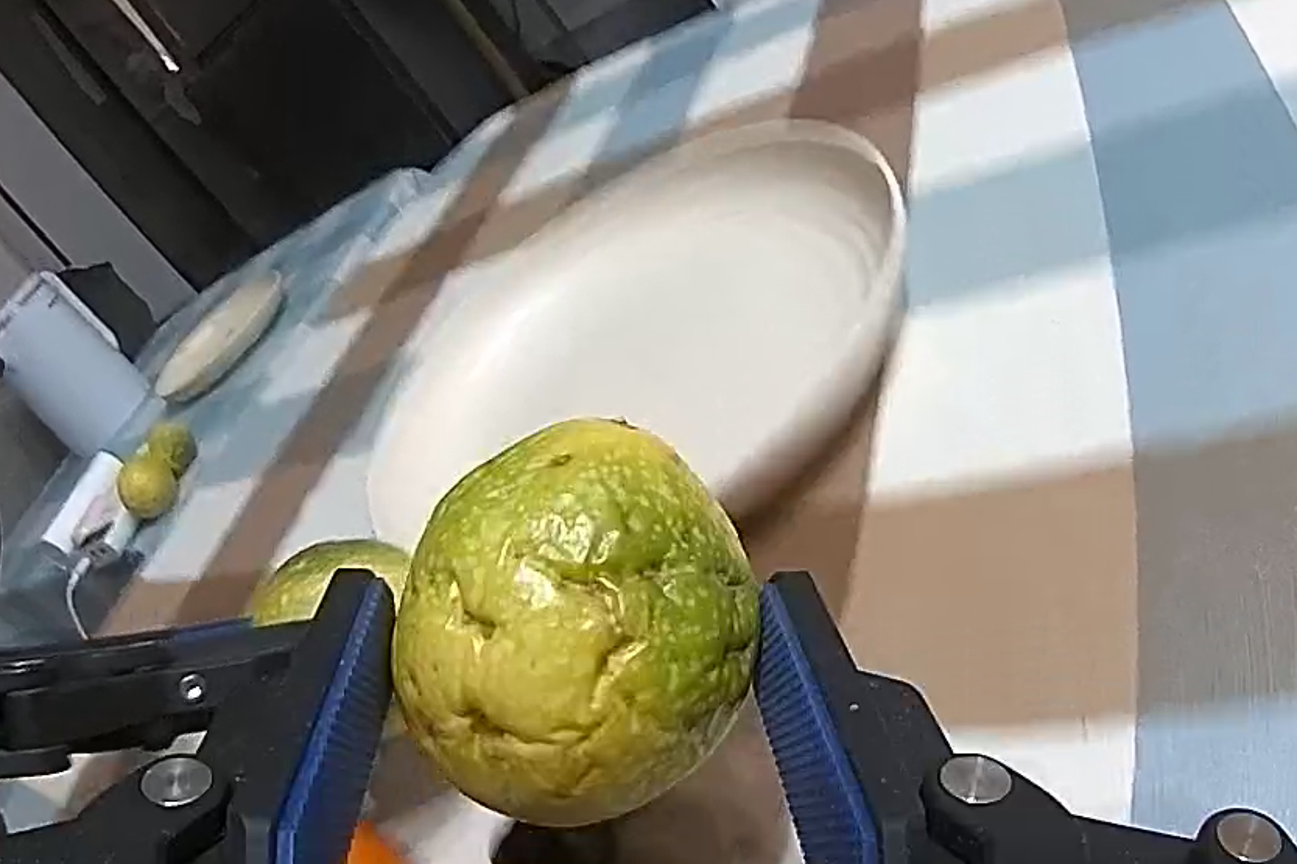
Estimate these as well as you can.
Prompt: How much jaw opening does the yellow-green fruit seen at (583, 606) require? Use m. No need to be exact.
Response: roughly 0.05 m

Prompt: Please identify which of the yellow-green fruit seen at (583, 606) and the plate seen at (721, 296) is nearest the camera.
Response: The yellow-green fruit, by the look of it.

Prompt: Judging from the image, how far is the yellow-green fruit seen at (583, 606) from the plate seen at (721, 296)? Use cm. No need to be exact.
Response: roughly 23 cm

